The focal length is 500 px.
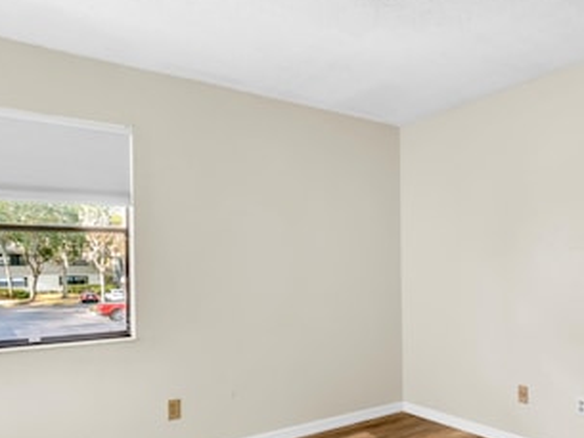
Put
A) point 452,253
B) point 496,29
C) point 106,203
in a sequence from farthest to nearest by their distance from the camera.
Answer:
point 452,253
point 106,203
point 496,29

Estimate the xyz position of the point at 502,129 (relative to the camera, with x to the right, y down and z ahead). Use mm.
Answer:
(1471, -612, 3409)

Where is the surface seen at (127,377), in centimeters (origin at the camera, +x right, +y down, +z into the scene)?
(-94, 95, 301)

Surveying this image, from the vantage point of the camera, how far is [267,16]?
2590mm

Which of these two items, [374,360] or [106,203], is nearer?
[106,203]

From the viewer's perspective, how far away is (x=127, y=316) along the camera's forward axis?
311 centimetres

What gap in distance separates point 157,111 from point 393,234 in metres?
2.04

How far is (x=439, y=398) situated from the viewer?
3.73 metres

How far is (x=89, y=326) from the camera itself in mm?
3025

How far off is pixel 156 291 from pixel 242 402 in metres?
0.95

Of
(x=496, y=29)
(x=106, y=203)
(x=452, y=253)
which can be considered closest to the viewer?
(x=496, y=29)

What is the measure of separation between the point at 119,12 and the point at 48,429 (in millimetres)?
2161

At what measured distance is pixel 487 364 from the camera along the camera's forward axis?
3374mm

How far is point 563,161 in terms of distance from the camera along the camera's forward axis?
300cm

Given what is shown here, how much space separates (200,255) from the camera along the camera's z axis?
3.29m

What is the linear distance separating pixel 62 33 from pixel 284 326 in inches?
84.2

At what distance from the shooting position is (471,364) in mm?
3489

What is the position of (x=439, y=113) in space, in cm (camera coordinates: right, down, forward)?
(117, -81, 392)

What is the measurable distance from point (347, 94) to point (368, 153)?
2.11 feet

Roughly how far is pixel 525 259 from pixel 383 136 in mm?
1595

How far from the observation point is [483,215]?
3497 mm

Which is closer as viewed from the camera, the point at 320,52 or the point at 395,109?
the point at 320,52

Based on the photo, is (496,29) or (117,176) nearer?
(496,29)
